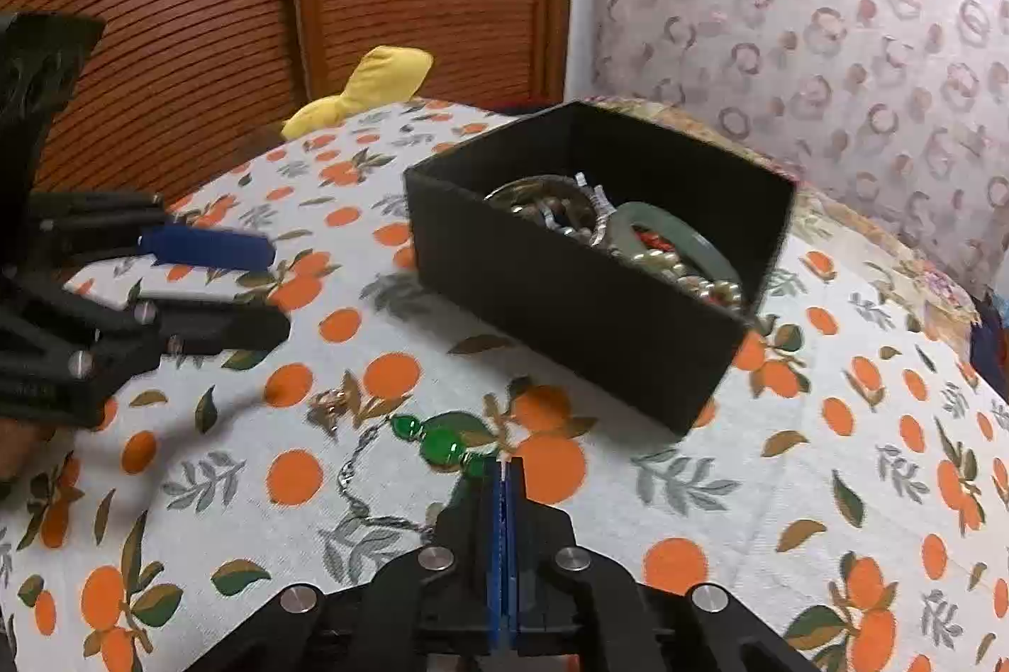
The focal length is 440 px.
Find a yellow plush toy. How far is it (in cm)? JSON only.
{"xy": [388, 76], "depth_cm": 48.7}
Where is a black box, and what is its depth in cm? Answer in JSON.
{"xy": [629, 332], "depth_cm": 12.8}
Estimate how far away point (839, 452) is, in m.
0.14
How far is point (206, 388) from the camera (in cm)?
15.4
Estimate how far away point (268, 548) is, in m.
0.12
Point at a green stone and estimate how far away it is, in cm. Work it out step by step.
Position in the image: (443, 447)
Opposite edges: (420, 446), (465, 446)
Apparent size = 465 − 420 = 45 px
Real size ≈ 1.5 cm
Distance = focal length × real size ÷ apparent size = 440 × 1.5 ÷ 45 = 14.7 cm
